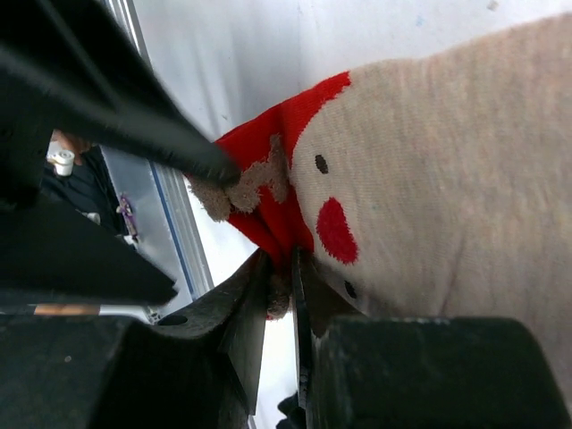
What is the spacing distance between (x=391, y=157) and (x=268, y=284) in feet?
0.236

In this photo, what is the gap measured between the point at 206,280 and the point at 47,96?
10.60 inches

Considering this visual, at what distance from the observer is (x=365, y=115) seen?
0.094 m

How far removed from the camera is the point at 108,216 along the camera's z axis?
1.051 metres

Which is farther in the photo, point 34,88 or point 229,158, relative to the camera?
point 229,158

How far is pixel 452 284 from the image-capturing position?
9.0 cm

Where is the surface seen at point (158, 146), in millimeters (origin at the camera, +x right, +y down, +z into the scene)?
(-37, -18, 96)

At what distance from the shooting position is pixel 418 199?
9.0cm

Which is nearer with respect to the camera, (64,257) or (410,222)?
(410,222)

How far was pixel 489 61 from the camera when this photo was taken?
71 millimetres

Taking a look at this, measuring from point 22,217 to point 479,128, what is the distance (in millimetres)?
154

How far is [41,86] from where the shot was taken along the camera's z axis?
81 mm

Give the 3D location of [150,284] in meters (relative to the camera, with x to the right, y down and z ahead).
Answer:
(-0.055, 0.028, 0.135)

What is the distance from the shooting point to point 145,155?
0.318 ft

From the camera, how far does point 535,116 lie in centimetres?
6.7

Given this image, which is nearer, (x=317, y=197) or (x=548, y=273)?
(x=548, y=273)

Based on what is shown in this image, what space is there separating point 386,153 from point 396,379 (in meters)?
0.070

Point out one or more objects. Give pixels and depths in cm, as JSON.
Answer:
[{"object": "beige red-toed sock", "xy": [447, 152], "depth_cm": 8.0}]
